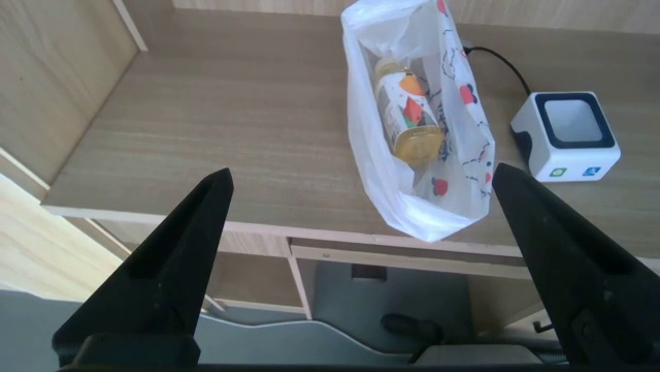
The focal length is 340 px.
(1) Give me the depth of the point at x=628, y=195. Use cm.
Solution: 45.6 centimeters
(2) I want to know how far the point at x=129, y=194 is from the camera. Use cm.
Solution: 44.7 centimeters
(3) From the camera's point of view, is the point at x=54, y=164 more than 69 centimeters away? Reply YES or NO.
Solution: NO
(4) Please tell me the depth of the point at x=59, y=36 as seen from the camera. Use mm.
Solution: 452 millimeters
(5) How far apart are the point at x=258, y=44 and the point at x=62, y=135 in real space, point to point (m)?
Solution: 0.343 meters
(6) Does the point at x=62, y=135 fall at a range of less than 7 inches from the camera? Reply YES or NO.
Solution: NO
